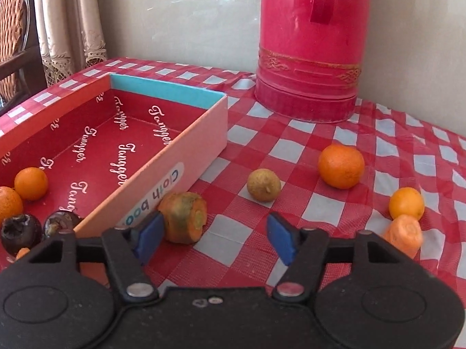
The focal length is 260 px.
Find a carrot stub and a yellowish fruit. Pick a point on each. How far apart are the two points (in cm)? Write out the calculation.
Carrot stub: pixel (185, 212), depth ≈ 15.3 cm
Yellowish fruit: pixel (263, 185), depth ≈ 18.6 cm
Gap across the image ≈ 5.6 cm
Depth gap = 18.6 − 15.3 = 3.3 cm
Distance = √(gap across the image² + depth gap²) = √(5.6² + 3.3²) = 6.5 cm
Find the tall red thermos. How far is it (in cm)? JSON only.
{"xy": [311, 24], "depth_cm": 23.4}
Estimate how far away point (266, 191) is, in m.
0.19
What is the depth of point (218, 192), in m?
0.21
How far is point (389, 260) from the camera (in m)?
0.07
